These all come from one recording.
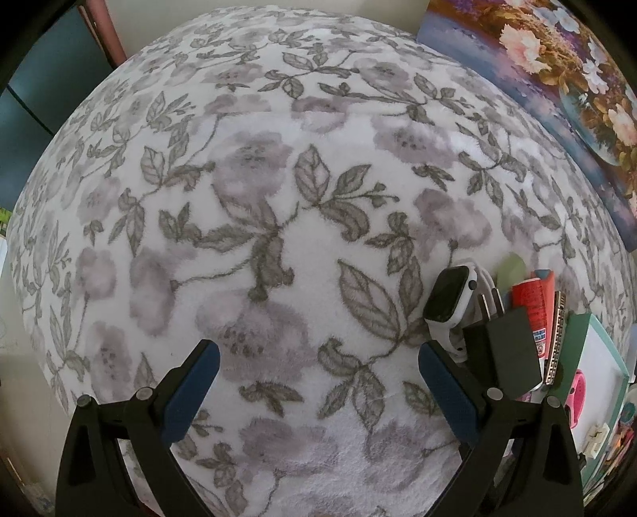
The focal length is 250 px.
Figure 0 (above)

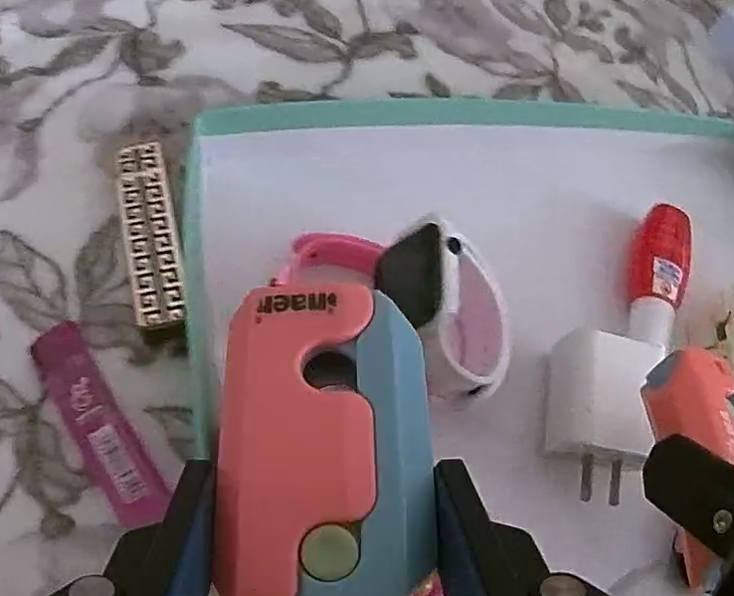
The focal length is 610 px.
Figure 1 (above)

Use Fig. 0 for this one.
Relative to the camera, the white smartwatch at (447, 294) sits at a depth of 12.8 centimetres.
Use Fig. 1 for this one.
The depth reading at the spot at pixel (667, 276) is 23.2 centimetres.
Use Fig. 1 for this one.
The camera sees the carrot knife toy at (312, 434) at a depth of 11.3 centimetres.
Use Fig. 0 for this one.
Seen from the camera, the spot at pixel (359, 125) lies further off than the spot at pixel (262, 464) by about 5.0 centimetres.
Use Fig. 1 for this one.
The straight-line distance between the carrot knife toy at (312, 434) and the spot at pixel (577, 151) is 21.6 centimetres.
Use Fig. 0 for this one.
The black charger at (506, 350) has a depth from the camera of 9.7 centimetres.
